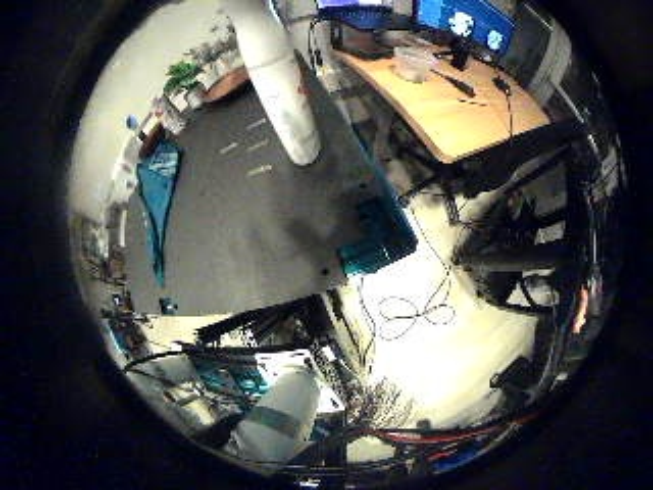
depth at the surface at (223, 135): 29.2 centimeters
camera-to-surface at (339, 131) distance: 26.1 centimeters
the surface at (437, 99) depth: 30.8 centimeters
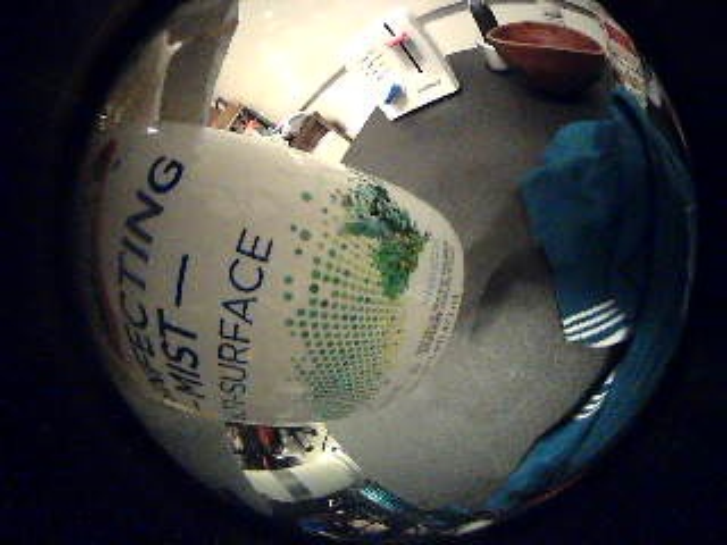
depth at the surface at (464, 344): 12.3 centimeters
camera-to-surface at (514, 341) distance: 9.9 centimeters
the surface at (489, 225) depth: 14.8 centimeters
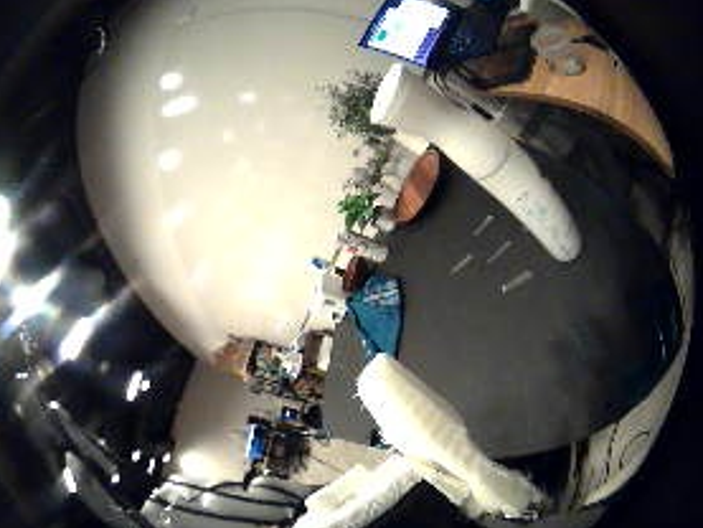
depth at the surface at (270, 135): 81.5 centimeters
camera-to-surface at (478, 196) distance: 34.8 centimeters
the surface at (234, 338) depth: 232.9 centimeters
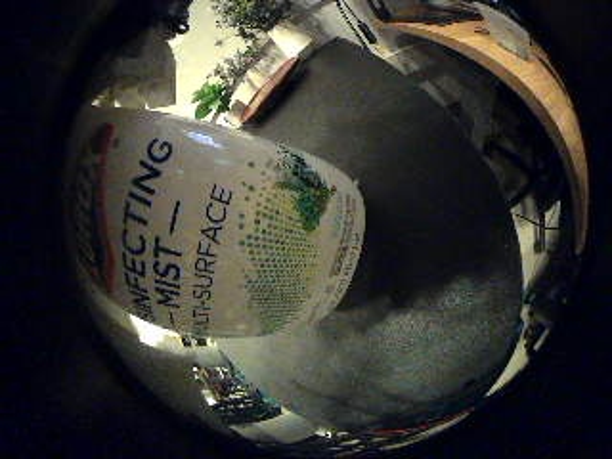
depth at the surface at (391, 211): 8.4 centimeters
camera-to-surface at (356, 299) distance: 7.7 centimeters
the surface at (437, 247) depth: 6.1 centimeters
